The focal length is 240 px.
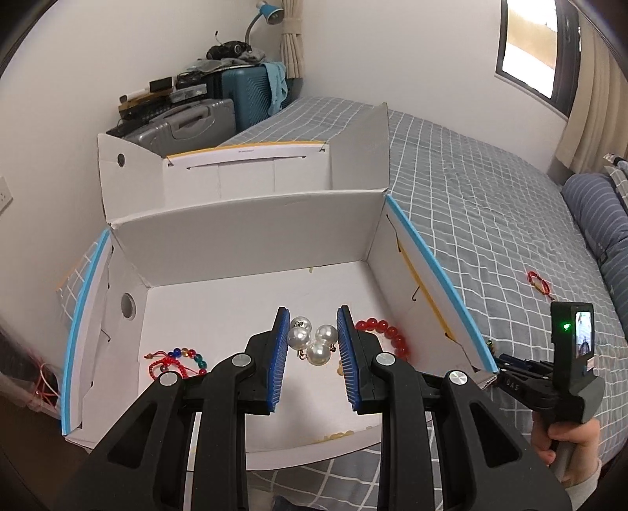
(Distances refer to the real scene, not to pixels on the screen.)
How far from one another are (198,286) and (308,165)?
316 millimetres

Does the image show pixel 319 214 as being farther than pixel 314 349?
Yes

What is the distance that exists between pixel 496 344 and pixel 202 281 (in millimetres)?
433

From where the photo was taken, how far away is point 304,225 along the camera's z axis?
0.917 ft

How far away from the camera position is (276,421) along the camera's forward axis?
20.0 cm

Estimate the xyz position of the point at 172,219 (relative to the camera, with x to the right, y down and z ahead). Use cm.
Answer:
(-15.1, -4.2, 22.7)

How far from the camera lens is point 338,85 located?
1.01 m

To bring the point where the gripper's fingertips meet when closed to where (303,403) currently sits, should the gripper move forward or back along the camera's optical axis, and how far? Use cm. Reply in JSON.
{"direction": "forward", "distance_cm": 8.5}

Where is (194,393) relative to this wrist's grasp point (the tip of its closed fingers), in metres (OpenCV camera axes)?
(-0.038, 0.009, -0.068)

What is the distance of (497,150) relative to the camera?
833 millimetres

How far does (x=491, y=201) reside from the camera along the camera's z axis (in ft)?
1.91

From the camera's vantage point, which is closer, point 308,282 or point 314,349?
point 314,349

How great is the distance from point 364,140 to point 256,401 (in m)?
0.34

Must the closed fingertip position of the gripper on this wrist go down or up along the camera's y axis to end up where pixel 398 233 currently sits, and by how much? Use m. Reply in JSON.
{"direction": "up", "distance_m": 0.063}

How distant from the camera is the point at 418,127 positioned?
2.922 ft

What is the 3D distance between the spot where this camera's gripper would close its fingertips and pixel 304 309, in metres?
0.17

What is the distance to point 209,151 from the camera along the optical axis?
413mm

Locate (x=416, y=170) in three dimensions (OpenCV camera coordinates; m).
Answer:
(0.320, -0.269, 0.655)

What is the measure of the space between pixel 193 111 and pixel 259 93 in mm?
336

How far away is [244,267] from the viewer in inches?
12.14

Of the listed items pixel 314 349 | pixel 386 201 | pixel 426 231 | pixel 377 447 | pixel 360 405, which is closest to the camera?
pixel 360 405

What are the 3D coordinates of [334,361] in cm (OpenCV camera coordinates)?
(2.5, 11.4, 24.9)

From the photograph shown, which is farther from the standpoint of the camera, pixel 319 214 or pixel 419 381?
pixel 319 214

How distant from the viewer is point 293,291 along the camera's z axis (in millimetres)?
310

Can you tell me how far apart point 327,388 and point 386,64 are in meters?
1.28

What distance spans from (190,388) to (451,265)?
0.41m

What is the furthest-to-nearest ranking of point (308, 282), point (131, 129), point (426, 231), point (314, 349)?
point (131, 129), point (426, 231), point (308, 282), point (314, 349)
